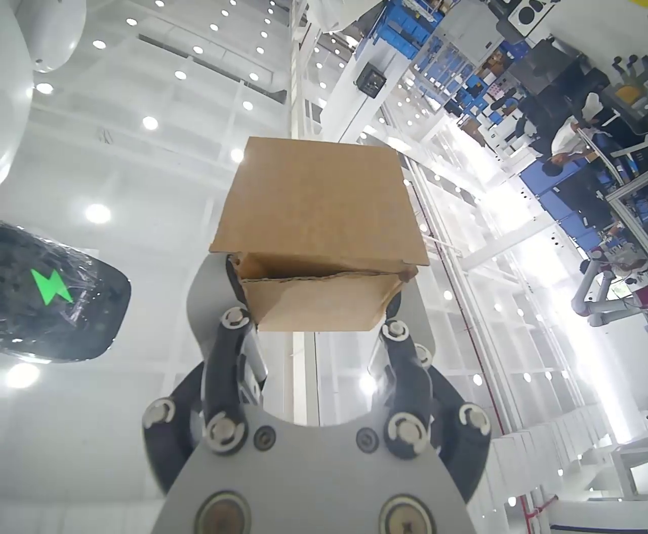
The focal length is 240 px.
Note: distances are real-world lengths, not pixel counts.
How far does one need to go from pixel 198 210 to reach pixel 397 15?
21.769 feet

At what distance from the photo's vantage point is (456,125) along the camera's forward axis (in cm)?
725.7

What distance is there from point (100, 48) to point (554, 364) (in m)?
15.70

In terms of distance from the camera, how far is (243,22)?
29.988 feet

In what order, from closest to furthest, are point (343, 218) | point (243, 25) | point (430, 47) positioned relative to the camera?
1. point (343, 218)
2. point (430, 47)
3. point (243, 25)

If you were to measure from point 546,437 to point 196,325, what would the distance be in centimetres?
968.3

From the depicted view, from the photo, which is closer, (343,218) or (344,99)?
(343,218)

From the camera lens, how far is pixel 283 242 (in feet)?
0.28

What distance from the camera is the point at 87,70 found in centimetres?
580.8

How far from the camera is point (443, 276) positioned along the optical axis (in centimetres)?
773.8

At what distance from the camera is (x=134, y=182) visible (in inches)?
228.37

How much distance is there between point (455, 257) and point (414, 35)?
587.9 centimetres

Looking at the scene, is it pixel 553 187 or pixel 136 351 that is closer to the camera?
pixel 553 187

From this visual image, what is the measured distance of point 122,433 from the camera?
4.69 metres

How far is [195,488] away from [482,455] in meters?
0.07

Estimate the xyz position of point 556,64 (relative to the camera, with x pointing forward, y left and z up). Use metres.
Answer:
(2.764, -3.178, 2.719)

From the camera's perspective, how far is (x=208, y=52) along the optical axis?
26.618ft

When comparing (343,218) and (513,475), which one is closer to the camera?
(343,218)

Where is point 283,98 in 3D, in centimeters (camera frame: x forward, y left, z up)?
(912.1, 124.2, 664.6)

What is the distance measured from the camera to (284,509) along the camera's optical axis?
1.83 inches

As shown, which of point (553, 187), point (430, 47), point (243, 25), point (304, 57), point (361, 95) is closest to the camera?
point (553, 187)

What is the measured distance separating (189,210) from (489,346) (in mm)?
9210

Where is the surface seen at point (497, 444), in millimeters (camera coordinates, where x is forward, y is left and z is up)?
(5447, -4381, -4220)
